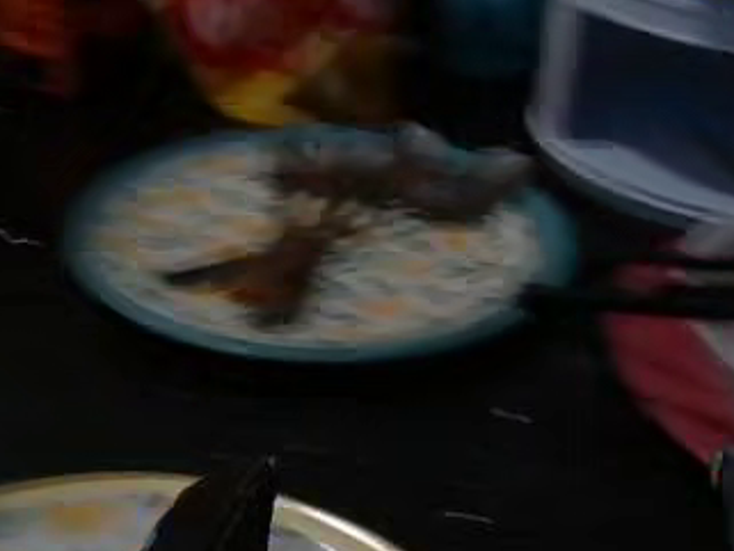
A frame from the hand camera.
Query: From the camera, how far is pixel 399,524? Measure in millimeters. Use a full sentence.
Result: Relative to the camera, pixel 399,524 sits at a depth of 272 mm.
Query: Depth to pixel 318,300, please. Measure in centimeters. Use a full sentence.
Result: From where the picture was taken, pixel 318,300 is about 37 cm away.
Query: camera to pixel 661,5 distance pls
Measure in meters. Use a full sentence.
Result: The depth of pixel 661,5 is 0.44 m.
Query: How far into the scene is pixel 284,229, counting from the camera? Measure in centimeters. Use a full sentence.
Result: Along the camera's viewing axis, pixel 284,229 is 42 cm out.
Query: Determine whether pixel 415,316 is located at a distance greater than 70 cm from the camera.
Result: no
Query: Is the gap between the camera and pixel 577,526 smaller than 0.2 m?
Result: no
